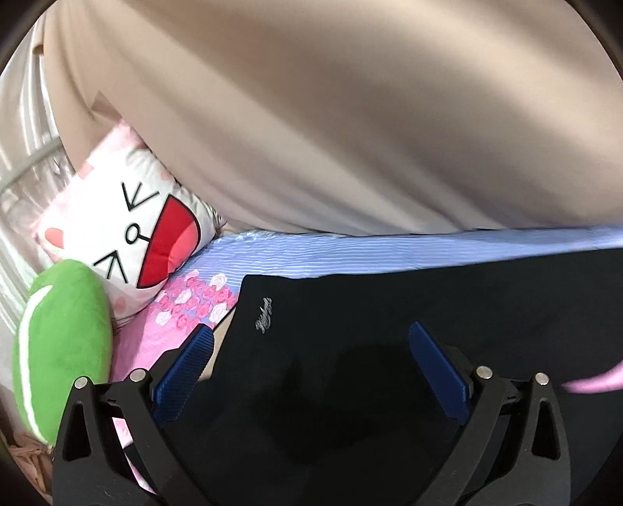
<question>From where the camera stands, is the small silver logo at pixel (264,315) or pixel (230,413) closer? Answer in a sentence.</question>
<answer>Comparing the small silver logo at pixel (264,315) and pixel (230,413), the smaller distance from the camera belongs to pixel (230,413).</answer>
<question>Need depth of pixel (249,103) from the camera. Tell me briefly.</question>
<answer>Measured from the camera, pixel (249,103) is 214 millimetres away.</answer>
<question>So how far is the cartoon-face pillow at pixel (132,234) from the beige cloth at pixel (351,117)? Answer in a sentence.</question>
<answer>The vector from the cartoon-face pillow at pixel (132,234) to the beige cloth at pixel (351,117) has a length of 401 millimetres.</answer>
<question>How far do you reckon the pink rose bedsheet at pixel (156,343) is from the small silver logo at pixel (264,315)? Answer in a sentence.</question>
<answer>The actual distance between the pink rose bedsheet at pixel (156,343) and the small silver logo at pixel (264,315) is close to 199 millimetres.</answer>
